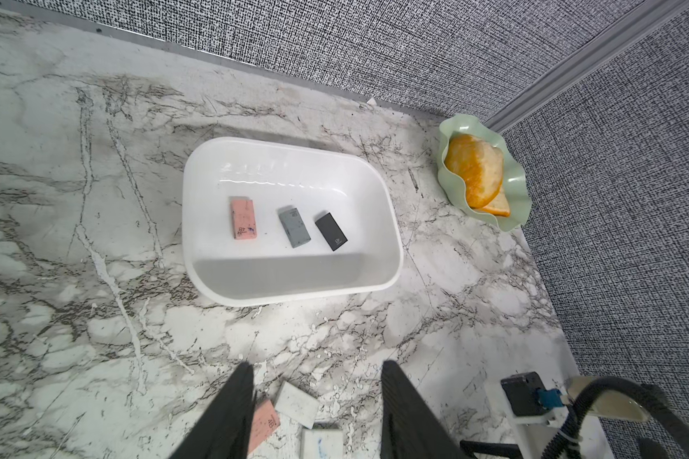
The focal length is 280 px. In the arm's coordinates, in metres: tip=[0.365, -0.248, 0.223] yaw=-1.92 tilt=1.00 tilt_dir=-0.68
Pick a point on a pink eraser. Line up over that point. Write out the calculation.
Pink eraser: at (243, 211)
Going straight down, the gripper lands at: (216, 365)
Offset right in the image: about 0.006 m
Offset up in the image: about 0.147 m
Image right, in the arm's axes = (cos(yaw), sin(yaw)) = (cos(-1.92), sin(-1.92)) = (-0.342, -0.940)
Image up, in the arm's axes = (-sin(yaw), cos(yaw)) = (0.940, -0.342)
Move = offset right * image right + offset up * image up = 0.006 * (-0.342, -0.940) + 0.147 * (0.940, -0.342) = (0.136, -0.056) m
Target = tip + move = (0.365, -0.248) + (0.136, -0.056) = (0.501, -0.304) m
Distance to move = sqrt(0.136^2 + (-0.056)^2) = 0.147 m
Lined up before moving (within 0.02 m)? 0.147 >= 0.02, so no
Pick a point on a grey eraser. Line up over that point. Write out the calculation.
Grey eraser: at (292, 221)
Going straight down, the gripper lands at: (216, 365)
Offset right in the image: about 0.067 m
Offset up in the image: about 0.147 m
Image right, in the arm's axes = (cos(yaw), sin(yaw)) = (cos(-1.92), sin(-1.92)) = (-0.342, -0.940)
Image up, in the arm's axes = (-sin(yaw), cos(yaw)) = (0.940, -0.342)
Move = offset right * image right + offset up * image up = 0.067 * (-0.342, -0.940) + 0.147 * (0.940, -0.342) = (0.115, -0.113) m
Target = tip + move = (0.365, -0.248) + (0.115, -0.113) = (0.480, -0.361) m
Distance to move = sqrt(0.115^2 + (-0.113)^2) = 0.161 m
Lined up before moving (within 0.02 m)? 0.161 >= 0.02, so no
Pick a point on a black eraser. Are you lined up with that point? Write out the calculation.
Black eraser: at (336, 239)
Going straight down, the gripper lands at: (216, 365)
Offset right in the image: about 0.128 m
Offset up in the image: about 0.135 m
Image right, in the arm's axes = (cos(yaw), sin(yaw)) = (cos(-1.92), sin(-1.92)) = (-0.342, -0.940)
Image up, in the arm's axes = (-sin(yaw), cos(yaw)) = (0.940, -0.342)
Move = offset right * image right + offset up * image up = 0.128 * (-0.342, -0.940) + 0.135 * (0.940, -0.342) = (0.083, -0.166) m
Target = tip + move = (0.365, -0.248) + (0.083, -0.166) = (0.448, -0.414) m
Distance to move = sqrt(0.083^2 + (-0.166)^2) = 0.186 m
Lined up (within 0.02 m)? 0.186 >= 0.02, so no
